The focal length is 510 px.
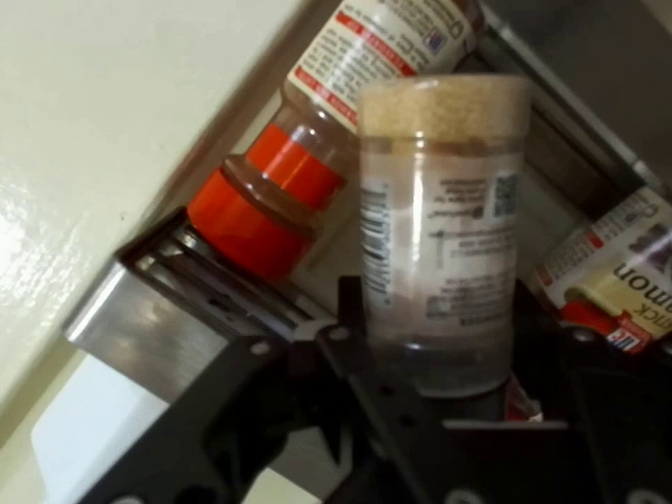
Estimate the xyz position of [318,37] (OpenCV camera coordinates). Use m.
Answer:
(-0.005, -0.066, 0.159)

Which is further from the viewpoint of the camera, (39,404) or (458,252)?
(39,404)

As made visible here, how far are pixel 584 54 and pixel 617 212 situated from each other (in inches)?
2.92

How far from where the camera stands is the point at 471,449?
89 mm

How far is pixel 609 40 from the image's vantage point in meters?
0.124

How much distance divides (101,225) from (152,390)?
0.257ft

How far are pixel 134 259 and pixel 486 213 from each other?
97 mm

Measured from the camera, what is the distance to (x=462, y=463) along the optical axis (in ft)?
0.247

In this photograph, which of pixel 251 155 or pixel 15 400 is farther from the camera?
pixel 15 400

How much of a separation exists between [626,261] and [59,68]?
19.6 centimetres

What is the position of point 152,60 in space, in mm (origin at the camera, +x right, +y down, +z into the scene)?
(-61, -63, 170)

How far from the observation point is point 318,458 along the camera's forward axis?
0.143 meters

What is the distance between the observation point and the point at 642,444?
0.266 feet

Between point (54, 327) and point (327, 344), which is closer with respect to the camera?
point (327, 344)

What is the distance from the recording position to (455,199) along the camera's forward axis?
122mm

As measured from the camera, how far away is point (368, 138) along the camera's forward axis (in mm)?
129

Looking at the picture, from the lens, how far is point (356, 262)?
218 mm

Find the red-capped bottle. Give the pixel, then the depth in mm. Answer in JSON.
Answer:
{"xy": [365, 64], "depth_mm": 154}
